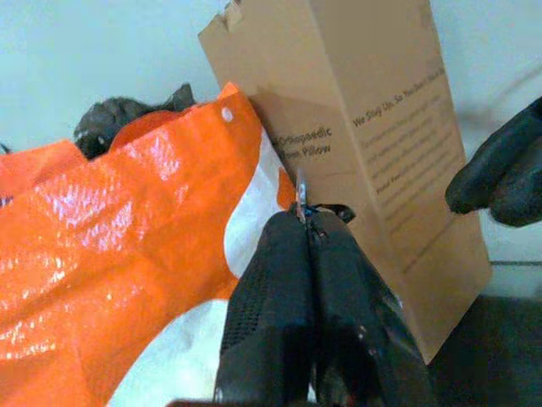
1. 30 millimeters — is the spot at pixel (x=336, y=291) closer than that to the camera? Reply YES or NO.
NO
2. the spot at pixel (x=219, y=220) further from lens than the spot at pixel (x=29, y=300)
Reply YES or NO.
YES
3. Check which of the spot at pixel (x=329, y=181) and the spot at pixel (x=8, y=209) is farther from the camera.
The spot at pixel (x=329, y=181) is further.
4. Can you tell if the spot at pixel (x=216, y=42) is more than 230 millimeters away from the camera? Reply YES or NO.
YES
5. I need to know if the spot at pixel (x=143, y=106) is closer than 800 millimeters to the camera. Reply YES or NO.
YES
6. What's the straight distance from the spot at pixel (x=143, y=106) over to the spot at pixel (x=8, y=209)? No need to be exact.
Estimated: 377 millimeters.
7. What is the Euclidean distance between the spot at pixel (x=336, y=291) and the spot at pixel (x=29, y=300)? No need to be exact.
That's roughly 200 millimeters.
